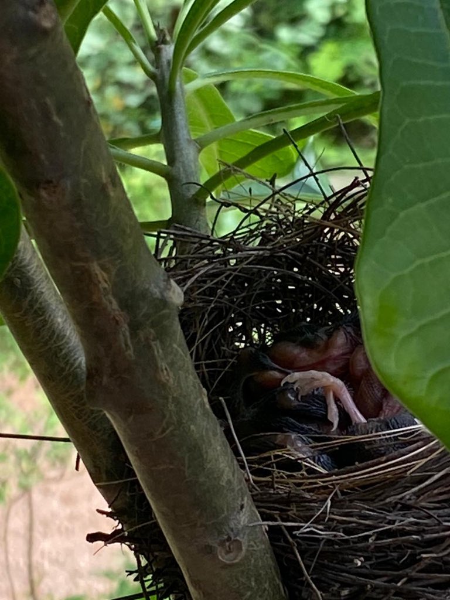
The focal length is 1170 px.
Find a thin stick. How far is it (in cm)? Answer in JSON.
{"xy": [238, 443], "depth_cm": 42.9}
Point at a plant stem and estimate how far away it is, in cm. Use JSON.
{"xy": [179, 147], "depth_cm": 45.9}
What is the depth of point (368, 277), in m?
0.268
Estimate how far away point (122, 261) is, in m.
0.297
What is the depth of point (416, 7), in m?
0.286
